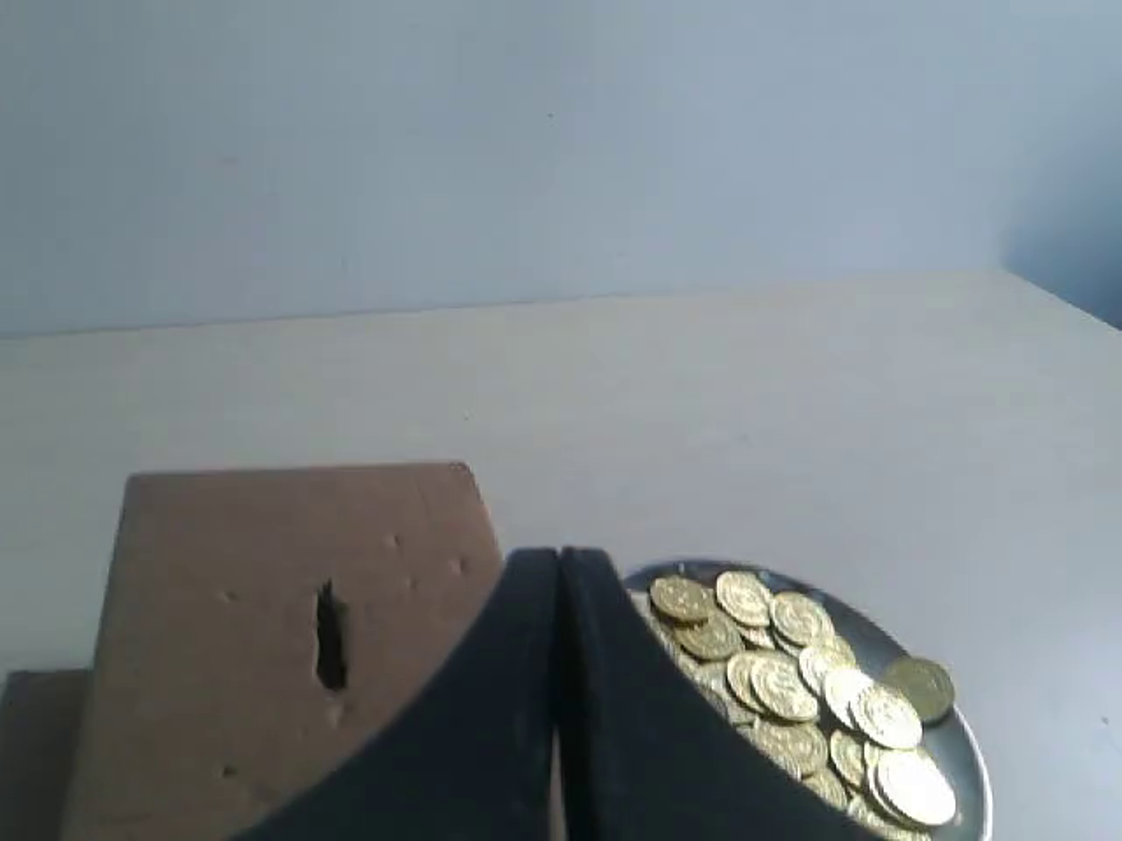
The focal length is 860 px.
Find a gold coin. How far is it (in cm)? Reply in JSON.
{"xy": [921, 678], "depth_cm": 44.1}
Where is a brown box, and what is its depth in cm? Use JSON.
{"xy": [213, 719], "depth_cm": 24.9}
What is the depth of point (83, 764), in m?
0.23
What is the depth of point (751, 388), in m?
0.70
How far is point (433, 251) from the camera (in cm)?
69.0
